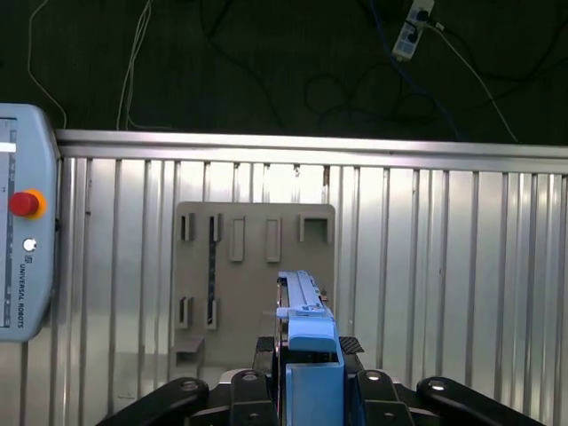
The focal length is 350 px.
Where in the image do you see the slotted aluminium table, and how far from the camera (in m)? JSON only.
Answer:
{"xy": [444, 265], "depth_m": 0.468}

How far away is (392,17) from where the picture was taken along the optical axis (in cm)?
129.9

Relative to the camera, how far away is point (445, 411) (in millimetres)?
103

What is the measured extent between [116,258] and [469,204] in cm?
48.2

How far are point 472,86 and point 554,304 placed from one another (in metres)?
1.089

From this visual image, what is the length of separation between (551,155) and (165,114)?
3.956ft

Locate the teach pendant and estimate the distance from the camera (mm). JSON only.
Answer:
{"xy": [27, 222], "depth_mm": 429}

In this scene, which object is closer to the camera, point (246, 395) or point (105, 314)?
point (246, 395)

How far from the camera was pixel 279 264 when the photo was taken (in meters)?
0.458

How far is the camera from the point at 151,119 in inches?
51.80

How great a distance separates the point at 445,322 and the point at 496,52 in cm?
127.1

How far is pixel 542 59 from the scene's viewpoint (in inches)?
51.31

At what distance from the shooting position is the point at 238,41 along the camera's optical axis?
51.59 inches

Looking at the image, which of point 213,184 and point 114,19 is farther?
point 114,19

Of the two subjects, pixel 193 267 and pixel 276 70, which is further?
pixel 276 70

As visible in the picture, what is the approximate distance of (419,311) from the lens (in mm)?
467

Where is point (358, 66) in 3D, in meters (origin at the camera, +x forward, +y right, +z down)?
(1.302, 0.281, -0.566)

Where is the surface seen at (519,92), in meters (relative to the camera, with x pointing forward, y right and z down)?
(1.301, 0.888, -0.470)

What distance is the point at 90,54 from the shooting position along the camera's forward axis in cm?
132.6
